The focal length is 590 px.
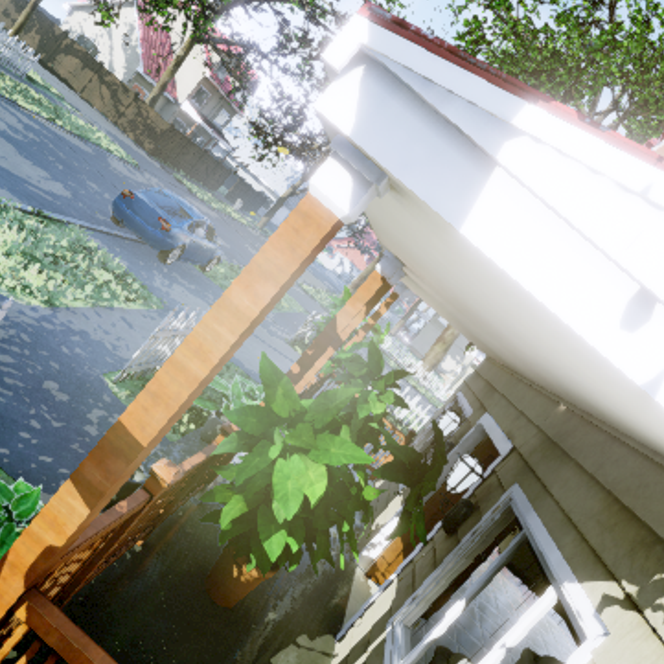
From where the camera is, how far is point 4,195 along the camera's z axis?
10.8 meters

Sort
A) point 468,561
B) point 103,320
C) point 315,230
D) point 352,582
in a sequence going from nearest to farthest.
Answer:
point 315,230
point 468,561
point 352,582
point 103,320

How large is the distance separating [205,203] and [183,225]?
2199 centimetres

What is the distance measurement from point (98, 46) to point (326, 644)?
4341cm

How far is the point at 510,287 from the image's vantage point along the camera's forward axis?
73.4 inches

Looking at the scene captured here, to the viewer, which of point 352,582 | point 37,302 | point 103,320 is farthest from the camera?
point 103,320

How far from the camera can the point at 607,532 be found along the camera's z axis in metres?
2.64

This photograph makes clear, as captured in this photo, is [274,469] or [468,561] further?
[468,561]

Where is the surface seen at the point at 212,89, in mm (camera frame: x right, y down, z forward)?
(-9068, -18692, 46008)

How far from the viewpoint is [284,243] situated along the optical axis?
1.87 metres

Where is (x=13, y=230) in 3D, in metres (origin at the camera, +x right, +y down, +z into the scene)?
(-4.60, -1.48, 8.90)

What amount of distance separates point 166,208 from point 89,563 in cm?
1381

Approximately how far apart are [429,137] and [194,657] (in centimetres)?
351

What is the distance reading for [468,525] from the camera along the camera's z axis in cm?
433

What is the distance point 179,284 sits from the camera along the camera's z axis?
45.9 ft

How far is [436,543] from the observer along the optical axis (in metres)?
4.62

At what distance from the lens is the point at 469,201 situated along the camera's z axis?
5.53 feet

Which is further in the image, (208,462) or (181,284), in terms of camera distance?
(181,284)

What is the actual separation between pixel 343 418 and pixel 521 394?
2170 mm

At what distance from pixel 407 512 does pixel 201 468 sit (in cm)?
147

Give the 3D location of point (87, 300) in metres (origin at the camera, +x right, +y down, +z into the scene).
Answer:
(-3.61, -0.47, 9.02)

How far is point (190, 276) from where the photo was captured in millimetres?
15550

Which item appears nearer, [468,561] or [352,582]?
[468,561]
